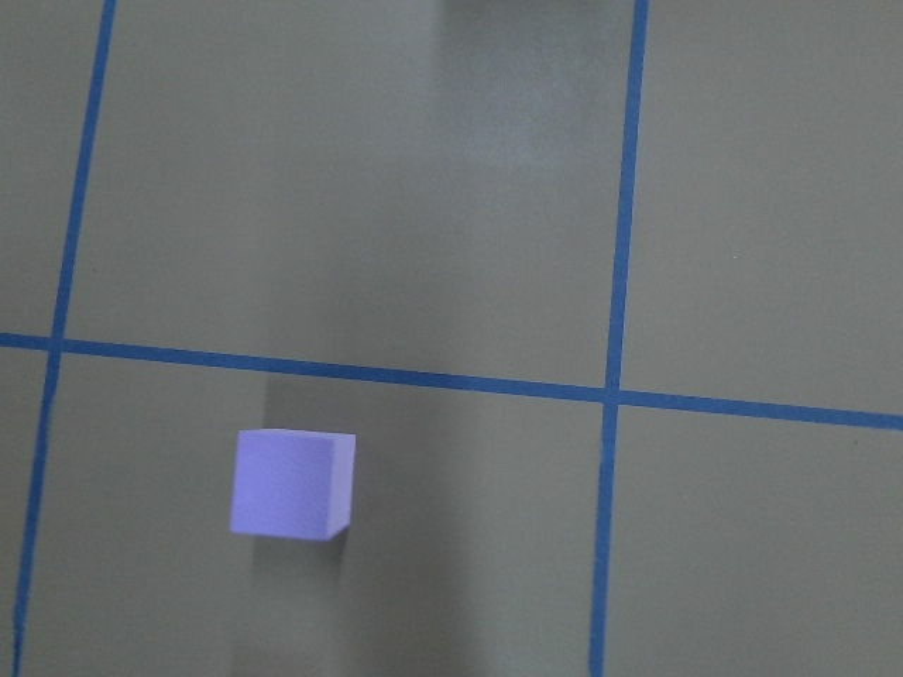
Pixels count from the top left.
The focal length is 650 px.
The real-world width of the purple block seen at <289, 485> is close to 78 mm.
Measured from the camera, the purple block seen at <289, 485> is 401 mm away.
